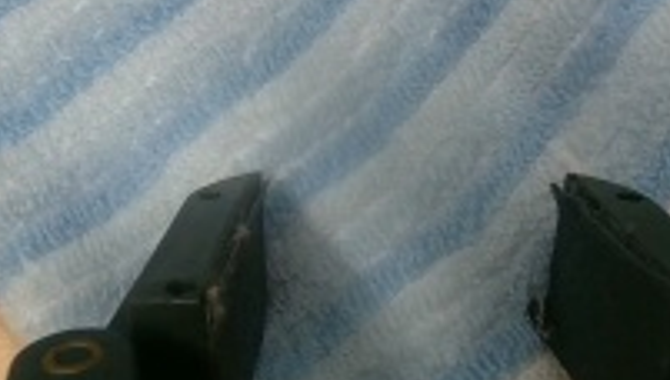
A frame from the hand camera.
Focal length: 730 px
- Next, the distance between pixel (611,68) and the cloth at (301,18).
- roughly 4.5 cm
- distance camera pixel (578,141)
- roughly 9.9 cm
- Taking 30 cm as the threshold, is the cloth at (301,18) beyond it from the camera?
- nope
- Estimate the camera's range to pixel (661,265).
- roughly 7.2 cm
